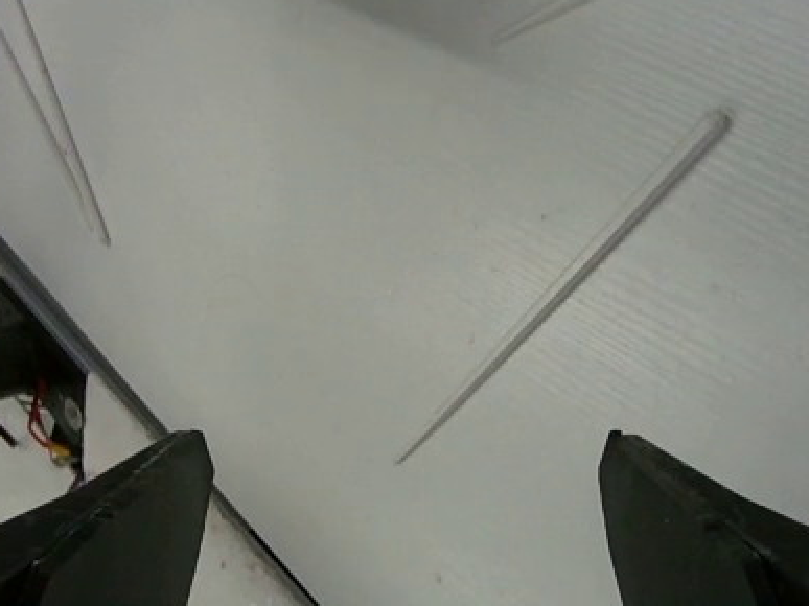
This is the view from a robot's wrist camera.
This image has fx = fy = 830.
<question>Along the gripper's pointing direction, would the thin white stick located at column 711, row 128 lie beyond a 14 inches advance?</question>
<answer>No</answer>
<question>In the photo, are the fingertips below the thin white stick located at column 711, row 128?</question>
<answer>Yes</answer>
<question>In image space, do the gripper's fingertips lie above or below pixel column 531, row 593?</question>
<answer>Above</answer>
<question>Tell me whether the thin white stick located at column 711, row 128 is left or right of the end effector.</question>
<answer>right</answer>
